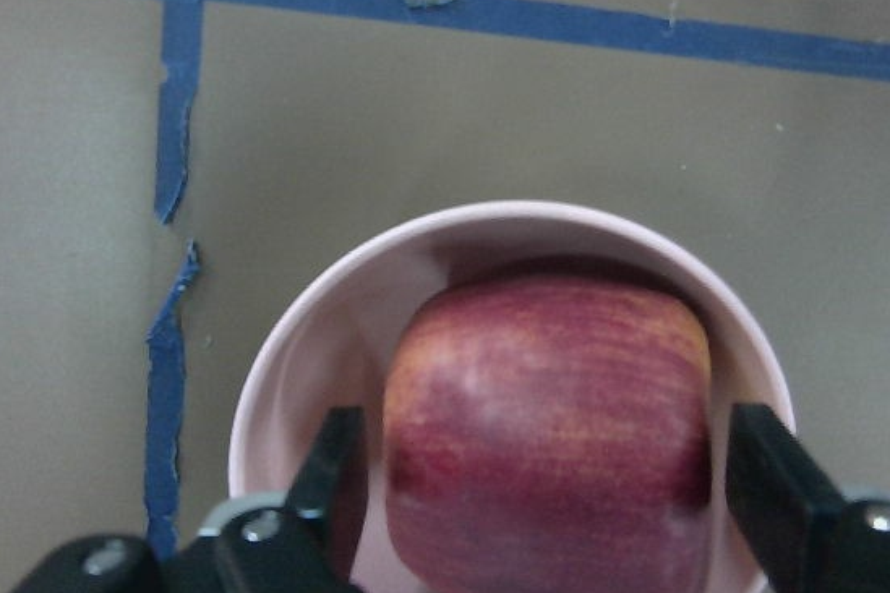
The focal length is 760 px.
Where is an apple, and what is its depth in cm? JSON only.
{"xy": [548, 472], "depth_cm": 13.9}
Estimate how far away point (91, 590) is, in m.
0.09
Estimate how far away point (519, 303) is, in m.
0.15
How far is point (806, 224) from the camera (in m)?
0.21
